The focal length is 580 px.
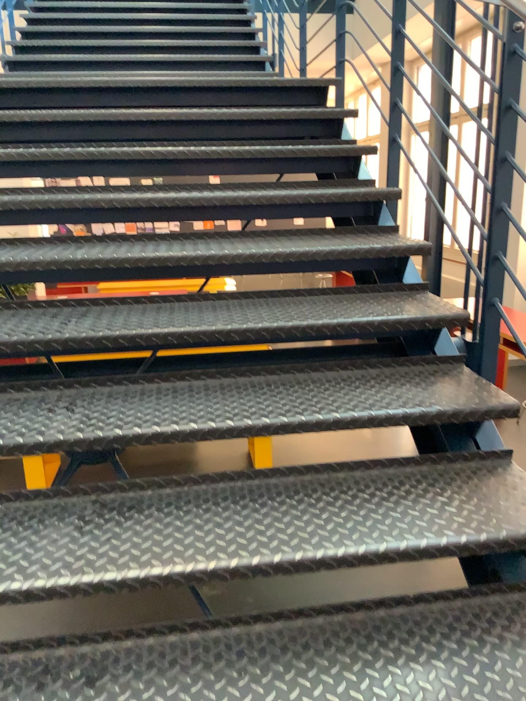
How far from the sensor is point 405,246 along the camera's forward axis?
2.03m

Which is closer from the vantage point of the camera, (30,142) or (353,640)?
(353,640)

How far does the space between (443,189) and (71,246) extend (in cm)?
128

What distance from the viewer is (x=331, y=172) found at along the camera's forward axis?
2.56 meters

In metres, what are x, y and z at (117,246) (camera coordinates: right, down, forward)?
(-0.49, -0.33, 2.00)

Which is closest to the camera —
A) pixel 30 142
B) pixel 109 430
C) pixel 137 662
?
pixel 137 662

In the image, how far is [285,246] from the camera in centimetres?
205

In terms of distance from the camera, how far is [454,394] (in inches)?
61.2

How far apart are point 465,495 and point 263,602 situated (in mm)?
874

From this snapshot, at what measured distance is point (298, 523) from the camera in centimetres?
128

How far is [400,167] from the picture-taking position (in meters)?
2.33

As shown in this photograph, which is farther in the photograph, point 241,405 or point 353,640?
point 241,405

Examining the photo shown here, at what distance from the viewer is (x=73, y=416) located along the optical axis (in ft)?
4.82

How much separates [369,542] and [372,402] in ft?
1.27

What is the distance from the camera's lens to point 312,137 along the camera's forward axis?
108 inches

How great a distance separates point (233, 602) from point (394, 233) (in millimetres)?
1432

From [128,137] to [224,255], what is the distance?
0.96 m

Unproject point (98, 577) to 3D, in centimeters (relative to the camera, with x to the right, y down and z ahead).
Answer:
(-32, 45, 113)

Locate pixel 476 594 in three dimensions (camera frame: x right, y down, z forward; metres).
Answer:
(0.47, 0.55, 1.27)

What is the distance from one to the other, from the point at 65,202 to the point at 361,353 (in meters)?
1.22

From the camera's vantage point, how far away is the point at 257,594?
1922 millimetres

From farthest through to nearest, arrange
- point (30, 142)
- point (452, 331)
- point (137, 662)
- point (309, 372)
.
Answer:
point (30, 142) → point (452, 331) → point (309, 372) → point (137, 662)

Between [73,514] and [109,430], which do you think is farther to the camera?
[109,430]
